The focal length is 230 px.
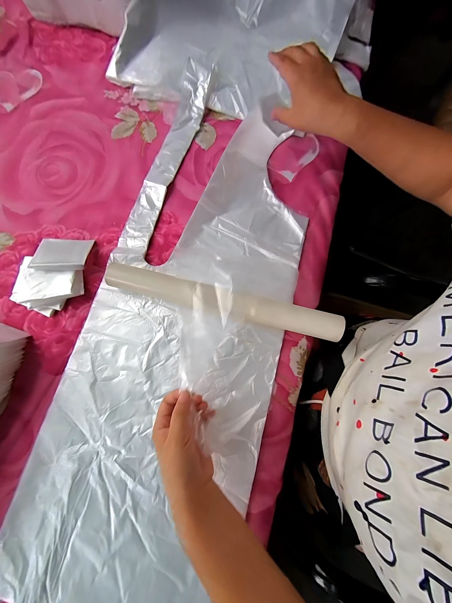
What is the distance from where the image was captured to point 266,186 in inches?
15.94

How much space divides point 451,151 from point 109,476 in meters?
0.61

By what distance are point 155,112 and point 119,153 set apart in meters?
0.12

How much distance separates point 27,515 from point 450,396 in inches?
19.59

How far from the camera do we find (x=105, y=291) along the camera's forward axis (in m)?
0.38

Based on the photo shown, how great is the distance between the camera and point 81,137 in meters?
0.45

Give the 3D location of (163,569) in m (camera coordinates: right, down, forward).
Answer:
(-0.080, 0.339, 0.288)

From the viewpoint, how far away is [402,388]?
217 mm

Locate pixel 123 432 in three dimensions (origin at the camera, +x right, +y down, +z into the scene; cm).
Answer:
(-14.7, 18.7, 32.4)

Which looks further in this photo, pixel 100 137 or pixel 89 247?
pixel 100 137

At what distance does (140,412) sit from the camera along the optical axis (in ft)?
1.08

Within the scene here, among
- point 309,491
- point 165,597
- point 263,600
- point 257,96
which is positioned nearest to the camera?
point 263,600

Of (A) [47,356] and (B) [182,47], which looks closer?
(A) [47,356]

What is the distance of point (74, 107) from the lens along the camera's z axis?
18.25 inches

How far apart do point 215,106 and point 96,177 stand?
271mm

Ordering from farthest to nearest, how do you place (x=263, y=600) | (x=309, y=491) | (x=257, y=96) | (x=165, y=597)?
1. (x=257, y=96)
2. (x=309, y=491)
3. (x=165, y=597)
4. (x=263, y=600)

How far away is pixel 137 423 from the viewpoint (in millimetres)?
326

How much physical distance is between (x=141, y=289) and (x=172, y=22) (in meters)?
0.54

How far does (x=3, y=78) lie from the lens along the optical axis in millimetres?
486

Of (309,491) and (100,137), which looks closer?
(309,491)

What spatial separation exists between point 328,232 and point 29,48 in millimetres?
767

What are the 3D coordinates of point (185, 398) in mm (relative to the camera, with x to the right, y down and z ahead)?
(-48, 117, 272)

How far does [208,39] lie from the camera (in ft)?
1.47
